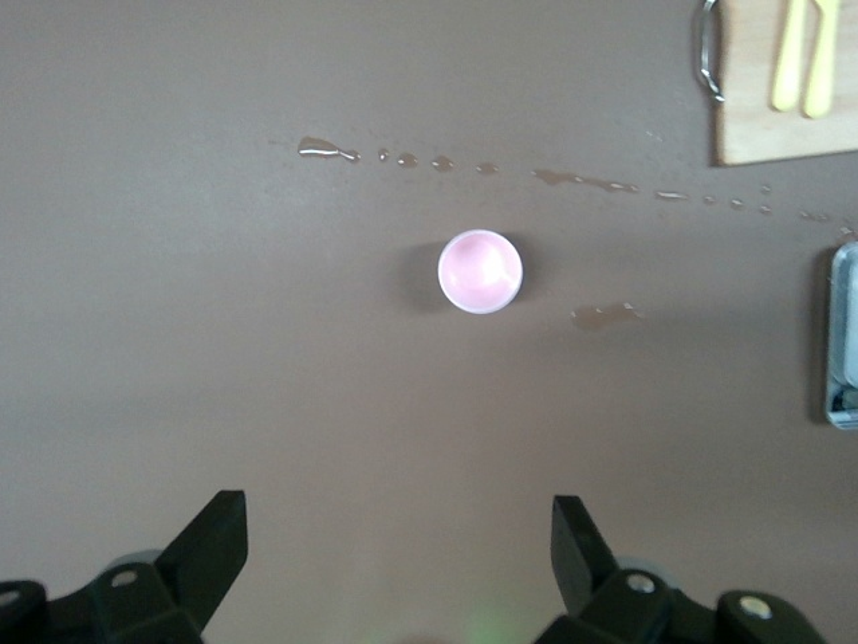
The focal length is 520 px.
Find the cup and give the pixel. (480, 271)
